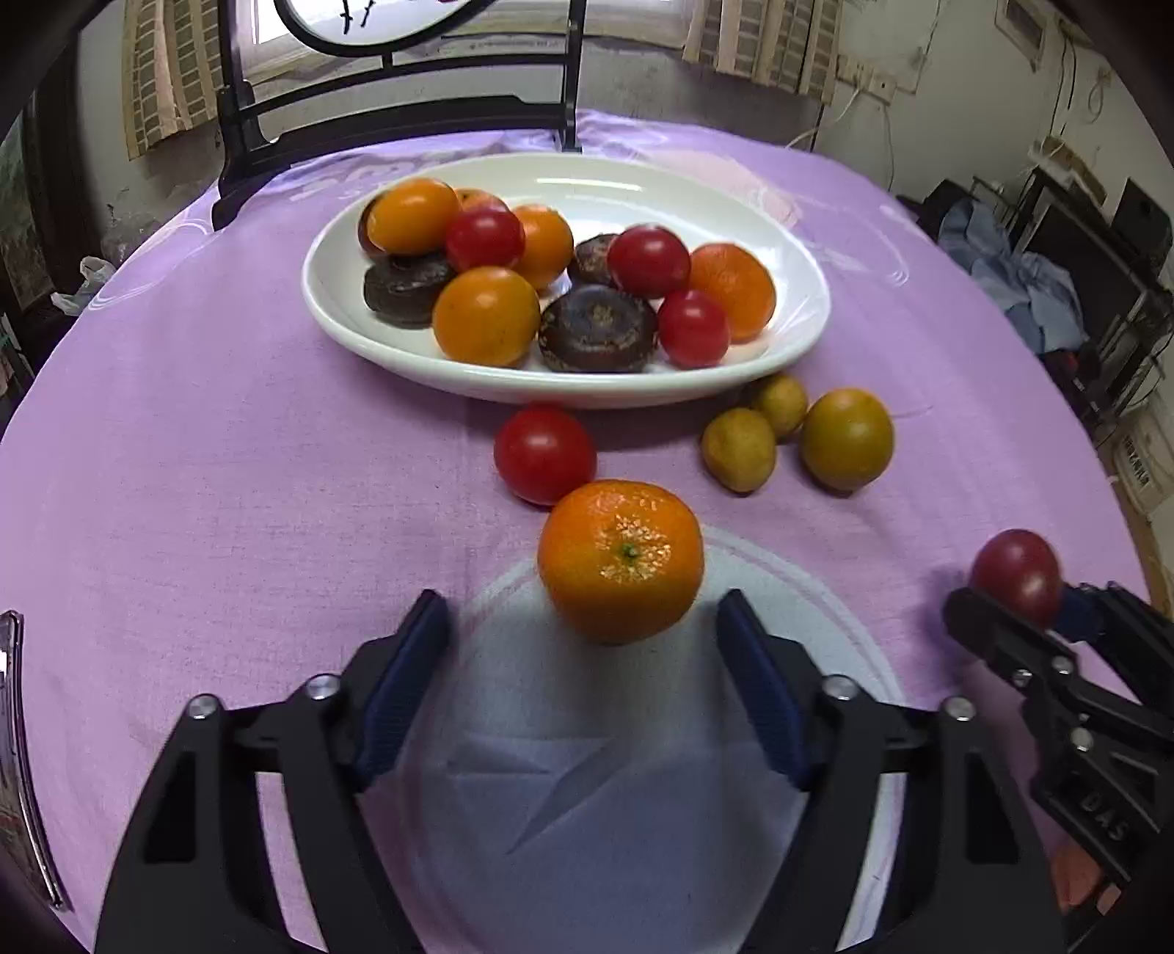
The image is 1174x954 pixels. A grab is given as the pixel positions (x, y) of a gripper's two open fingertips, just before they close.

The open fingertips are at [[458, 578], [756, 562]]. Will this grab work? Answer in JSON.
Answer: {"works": true}

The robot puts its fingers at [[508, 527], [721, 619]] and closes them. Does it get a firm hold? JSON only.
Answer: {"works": true}

